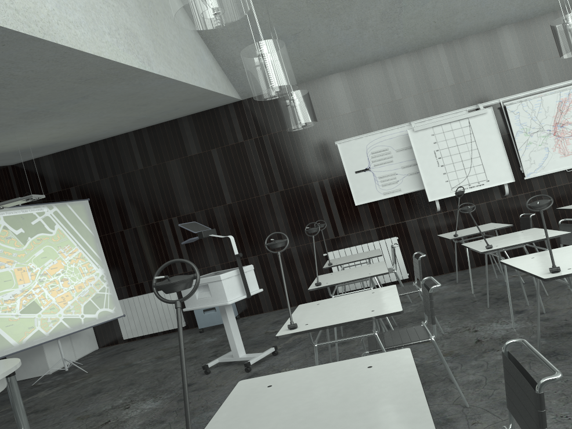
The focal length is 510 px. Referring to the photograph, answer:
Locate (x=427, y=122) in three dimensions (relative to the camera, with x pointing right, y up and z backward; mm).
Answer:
(2058, 1334, -7462)

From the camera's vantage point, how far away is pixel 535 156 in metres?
7.18

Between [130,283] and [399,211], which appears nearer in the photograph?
[399,211]

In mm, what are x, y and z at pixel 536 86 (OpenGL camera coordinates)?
(3543, 1818, -7279)

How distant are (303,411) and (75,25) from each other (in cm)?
266

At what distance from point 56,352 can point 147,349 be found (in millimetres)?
1330

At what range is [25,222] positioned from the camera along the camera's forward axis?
674 centimetres

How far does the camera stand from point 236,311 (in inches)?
312

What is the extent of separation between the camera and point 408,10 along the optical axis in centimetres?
667

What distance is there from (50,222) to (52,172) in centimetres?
170

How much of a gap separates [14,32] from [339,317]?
7.21 ft

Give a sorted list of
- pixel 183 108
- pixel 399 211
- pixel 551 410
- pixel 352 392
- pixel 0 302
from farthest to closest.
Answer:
pixel 399 211
pixel 183 108
pixel 0 302
pixel 551 410
pixel 352 392

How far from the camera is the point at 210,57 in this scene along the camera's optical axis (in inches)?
261

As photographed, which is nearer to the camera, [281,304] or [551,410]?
[551,410]

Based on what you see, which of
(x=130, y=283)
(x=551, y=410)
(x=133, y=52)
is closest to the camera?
(x=551, y=410)

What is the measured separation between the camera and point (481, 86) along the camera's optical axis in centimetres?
739

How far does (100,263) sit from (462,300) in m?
5.00

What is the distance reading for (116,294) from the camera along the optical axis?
755 cm

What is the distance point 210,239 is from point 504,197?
4.39m

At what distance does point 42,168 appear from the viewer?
843 cm

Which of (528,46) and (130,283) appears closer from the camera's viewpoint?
(528,46)

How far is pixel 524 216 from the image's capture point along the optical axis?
23.9 ft

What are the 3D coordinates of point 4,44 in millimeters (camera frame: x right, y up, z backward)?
(-1418, 859, -2598)
